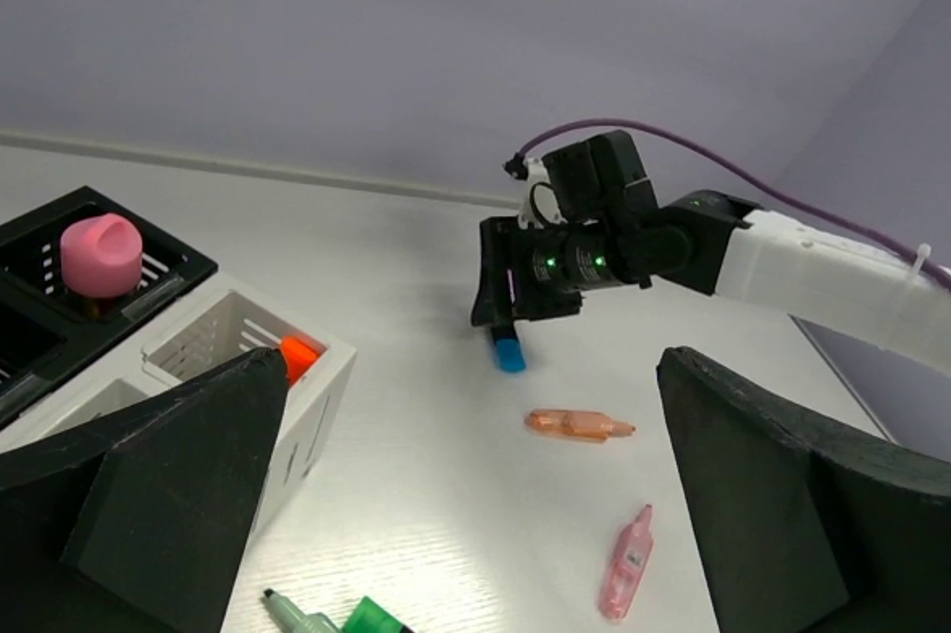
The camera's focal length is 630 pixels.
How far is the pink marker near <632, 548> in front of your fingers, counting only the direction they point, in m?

0.080 meters.

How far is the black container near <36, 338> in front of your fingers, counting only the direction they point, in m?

0.114 meters.

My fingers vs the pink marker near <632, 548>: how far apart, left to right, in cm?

Right by 11.9 centimeters.

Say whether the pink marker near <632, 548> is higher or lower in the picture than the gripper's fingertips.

Lower.

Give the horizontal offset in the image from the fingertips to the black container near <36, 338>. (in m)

Left by 0.244 meters.

